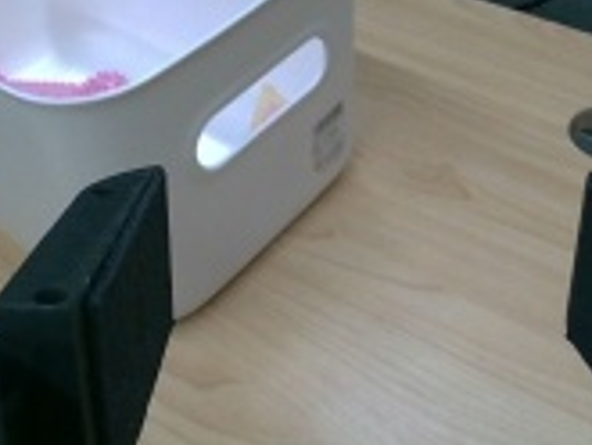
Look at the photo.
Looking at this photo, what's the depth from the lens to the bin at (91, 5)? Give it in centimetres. 52.5
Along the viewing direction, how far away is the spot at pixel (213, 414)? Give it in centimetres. 34.5
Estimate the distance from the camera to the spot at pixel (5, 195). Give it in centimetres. 36.3
